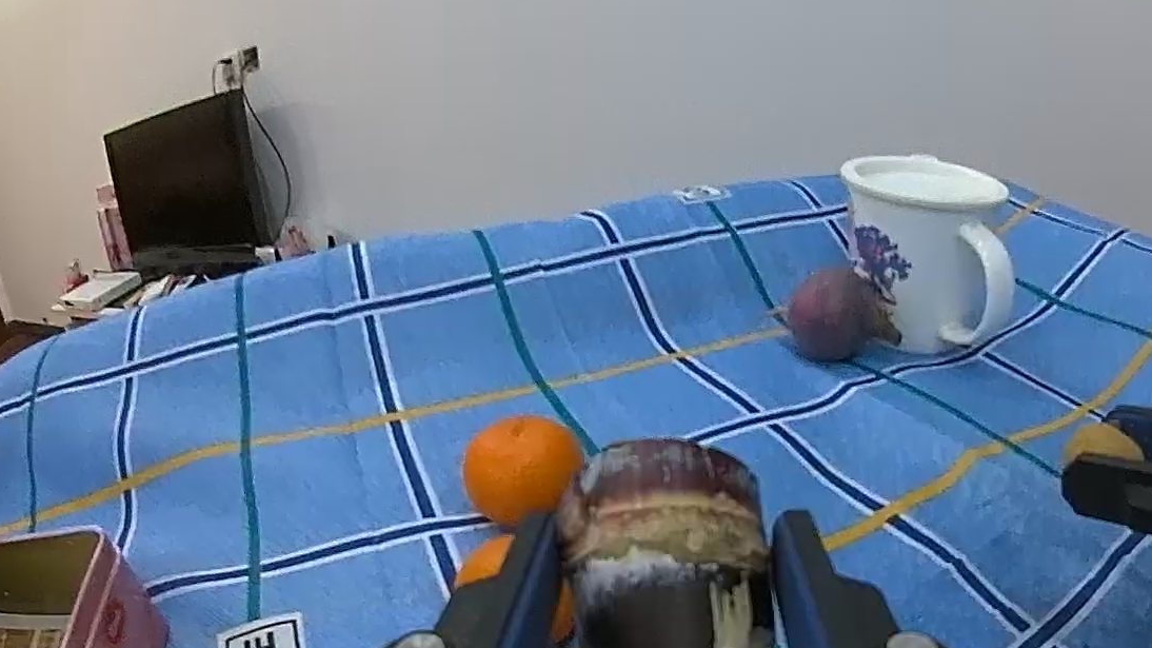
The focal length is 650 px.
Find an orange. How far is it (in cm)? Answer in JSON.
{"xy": [524, 459], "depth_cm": 22.7}
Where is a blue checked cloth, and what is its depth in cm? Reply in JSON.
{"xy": [291, 416], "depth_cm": 28.1}
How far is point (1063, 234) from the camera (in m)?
0.39
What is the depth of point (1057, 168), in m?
1.07
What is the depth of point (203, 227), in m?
1.48
